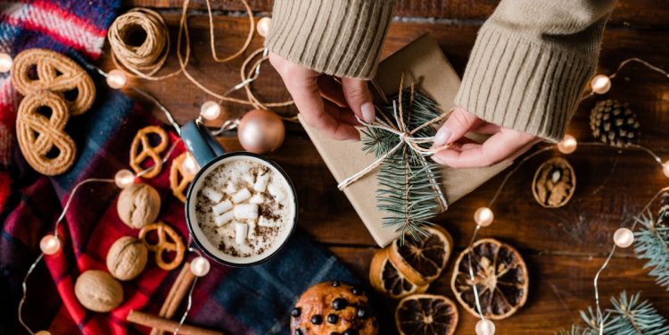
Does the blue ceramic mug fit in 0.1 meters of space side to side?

Yes

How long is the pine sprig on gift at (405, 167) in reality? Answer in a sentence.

Measured end to end, the pine sprig on gift at (405, 167) is approximately 0.116 meters.

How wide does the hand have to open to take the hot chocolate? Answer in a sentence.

Side to side, the width of the hot chocolate is about 0.080 meters.

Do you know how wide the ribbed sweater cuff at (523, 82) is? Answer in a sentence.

The ribbed sweater cuff at (523, 82) is approximately 0.079 meters in width.

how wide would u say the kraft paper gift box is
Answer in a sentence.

The kraft paper gift box is approximately 0.155 meters in width.

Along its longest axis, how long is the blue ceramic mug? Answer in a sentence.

The object referred to as the blue ceramic mug is roughly 0.128 meters long.

